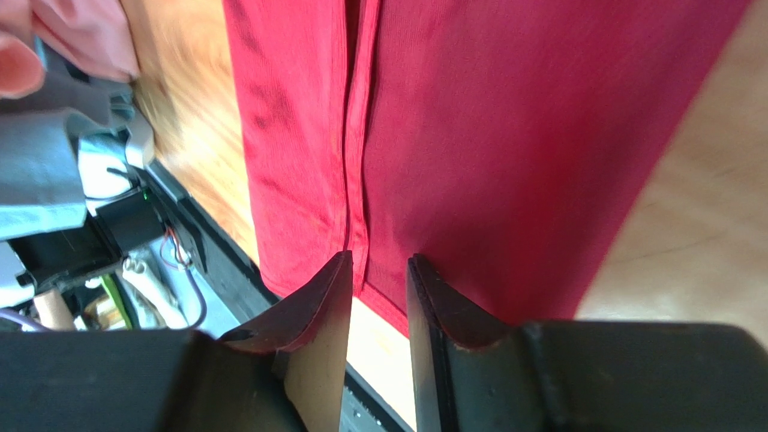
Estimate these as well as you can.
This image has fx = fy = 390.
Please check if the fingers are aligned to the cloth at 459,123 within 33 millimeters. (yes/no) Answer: no
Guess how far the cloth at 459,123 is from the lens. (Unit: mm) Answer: 114 millimeters
